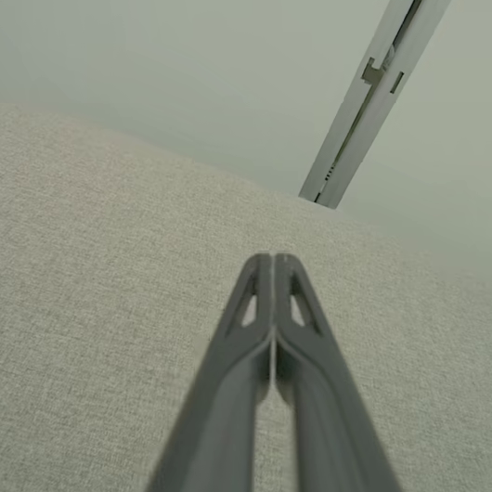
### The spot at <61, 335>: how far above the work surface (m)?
0.000 meters

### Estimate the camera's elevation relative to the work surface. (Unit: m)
0.209 meters

